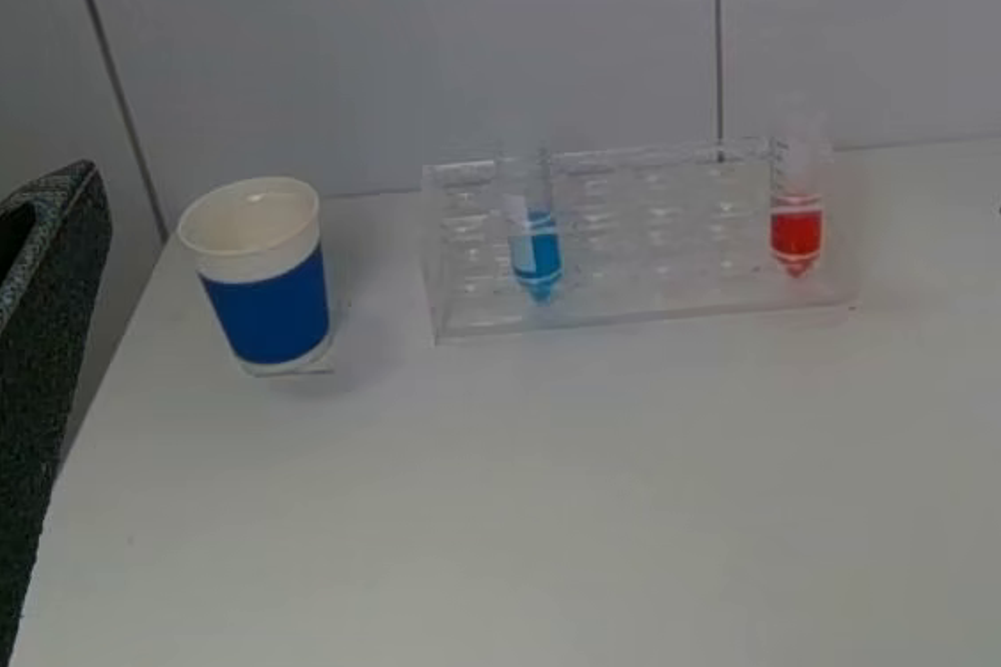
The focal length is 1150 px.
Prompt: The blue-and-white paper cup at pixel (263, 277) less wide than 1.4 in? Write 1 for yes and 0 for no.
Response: 0

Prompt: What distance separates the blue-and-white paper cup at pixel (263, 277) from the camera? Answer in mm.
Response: About 625 mm

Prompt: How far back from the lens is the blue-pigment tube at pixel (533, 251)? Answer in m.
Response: About 0.663 m

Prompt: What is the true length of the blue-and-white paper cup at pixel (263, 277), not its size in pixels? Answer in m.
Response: About 0.111 m

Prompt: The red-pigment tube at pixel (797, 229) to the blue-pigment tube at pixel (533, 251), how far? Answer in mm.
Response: About 148 mm

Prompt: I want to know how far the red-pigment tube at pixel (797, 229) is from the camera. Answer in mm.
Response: About 631 mm

